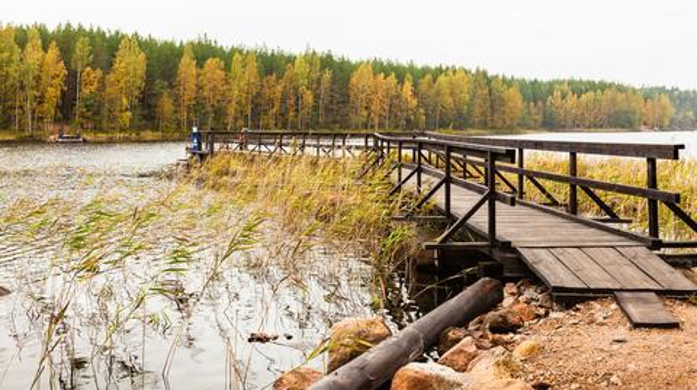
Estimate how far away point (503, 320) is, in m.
5.62
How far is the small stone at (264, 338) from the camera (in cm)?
657.0
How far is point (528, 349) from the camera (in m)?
4.73
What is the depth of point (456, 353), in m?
4.93
